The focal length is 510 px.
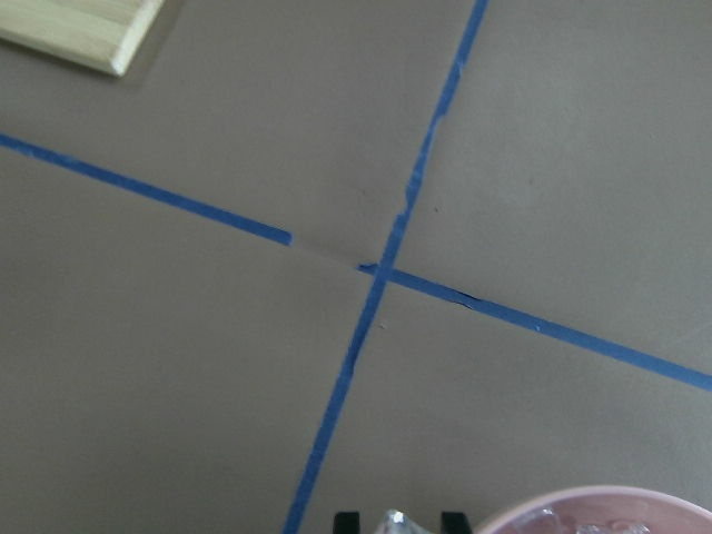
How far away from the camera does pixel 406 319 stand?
361 millimetres

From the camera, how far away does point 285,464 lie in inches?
13.45

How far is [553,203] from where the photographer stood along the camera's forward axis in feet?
1.235

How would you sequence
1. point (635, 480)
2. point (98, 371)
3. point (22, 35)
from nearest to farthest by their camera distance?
point (635, 480) → point (98, 371) → point (22, 35)

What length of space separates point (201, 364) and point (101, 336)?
7.7cm

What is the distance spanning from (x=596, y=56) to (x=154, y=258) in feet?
1.236

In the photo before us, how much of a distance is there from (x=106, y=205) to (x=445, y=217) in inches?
10.16

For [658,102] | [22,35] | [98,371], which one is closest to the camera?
[98,371]

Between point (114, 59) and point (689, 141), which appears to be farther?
point (114, 59)

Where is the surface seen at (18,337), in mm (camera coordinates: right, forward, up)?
(-246, 372, -52)

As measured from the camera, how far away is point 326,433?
34.5 centimetres

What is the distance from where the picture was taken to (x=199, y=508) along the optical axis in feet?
1.106

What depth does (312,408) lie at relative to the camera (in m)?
0.349

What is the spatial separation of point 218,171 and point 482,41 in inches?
9.24

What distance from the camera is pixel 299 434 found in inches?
13.61

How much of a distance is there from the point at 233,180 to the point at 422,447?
237 millimetres

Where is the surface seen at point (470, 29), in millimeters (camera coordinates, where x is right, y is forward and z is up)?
(91, 417, 192)

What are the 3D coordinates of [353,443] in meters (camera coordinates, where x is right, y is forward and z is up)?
(-0.003, 0.343, -0.119)

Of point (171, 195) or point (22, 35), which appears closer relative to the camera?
point (171, 195)

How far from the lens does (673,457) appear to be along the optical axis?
0.331 m

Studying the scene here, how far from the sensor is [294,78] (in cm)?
41.4

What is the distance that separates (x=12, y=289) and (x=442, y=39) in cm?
38.4
